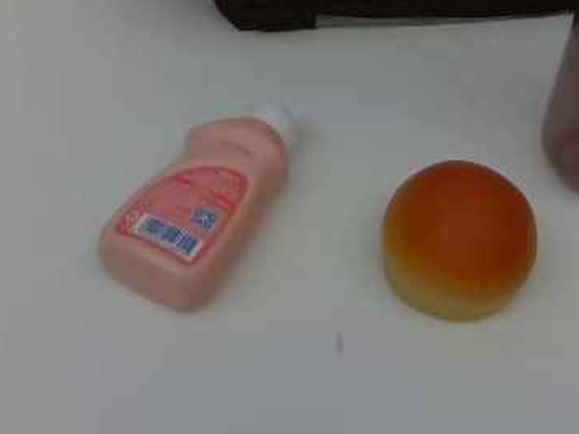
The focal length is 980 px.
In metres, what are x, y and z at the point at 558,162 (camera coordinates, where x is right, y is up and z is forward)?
(0.134, 0.027, 0.497)

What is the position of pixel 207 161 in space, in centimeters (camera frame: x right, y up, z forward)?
(-3.9, 2.6, 46.5)

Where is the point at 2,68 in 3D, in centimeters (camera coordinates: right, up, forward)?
(-16.3, 8.4, 55.6)

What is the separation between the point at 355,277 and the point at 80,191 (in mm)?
147

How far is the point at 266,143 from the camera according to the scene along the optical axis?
1.553 feet

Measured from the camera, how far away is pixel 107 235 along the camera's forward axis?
1.460 feet

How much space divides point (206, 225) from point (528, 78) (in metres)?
0.221

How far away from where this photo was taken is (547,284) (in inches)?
18.38

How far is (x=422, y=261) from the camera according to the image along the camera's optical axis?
1.419 ft

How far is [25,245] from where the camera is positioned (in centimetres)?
47.6

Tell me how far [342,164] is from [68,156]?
143 millimetres

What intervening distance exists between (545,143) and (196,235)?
0.626 ft

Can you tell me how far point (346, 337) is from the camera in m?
0.445

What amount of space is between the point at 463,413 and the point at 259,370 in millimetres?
89

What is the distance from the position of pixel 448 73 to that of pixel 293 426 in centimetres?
23.8

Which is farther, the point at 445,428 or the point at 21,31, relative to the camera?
the point at 21,31

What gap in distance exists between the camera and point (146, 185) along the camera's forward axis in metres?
0.461

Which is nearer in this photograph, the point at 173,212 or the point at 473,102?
the point at 173,212

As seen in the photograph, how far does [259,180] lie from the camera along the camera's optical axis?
46.5 cm

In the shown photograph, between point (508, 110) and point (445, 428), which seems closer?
point (445, 428)

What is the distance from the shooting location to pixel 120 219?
44.7 centimetres
